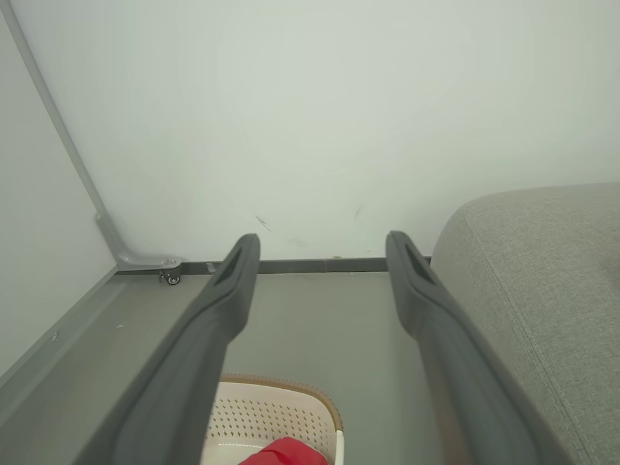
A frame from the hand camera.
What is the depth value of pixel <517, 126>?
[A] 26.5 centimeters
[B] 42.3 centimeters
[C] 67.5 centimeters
C
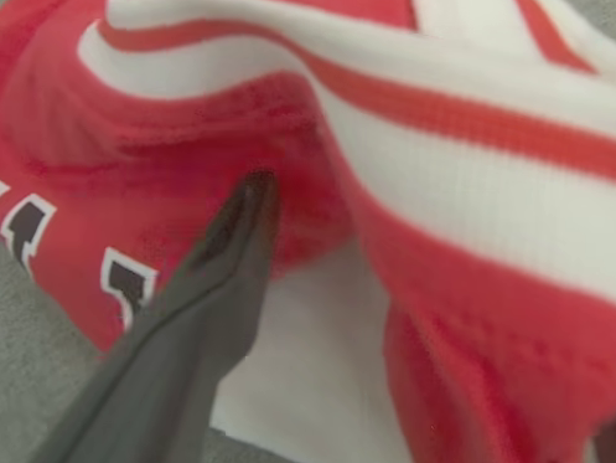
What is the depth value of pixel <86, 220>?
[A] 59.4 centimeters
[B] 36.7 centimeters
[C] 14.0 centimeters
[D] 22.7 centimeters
C
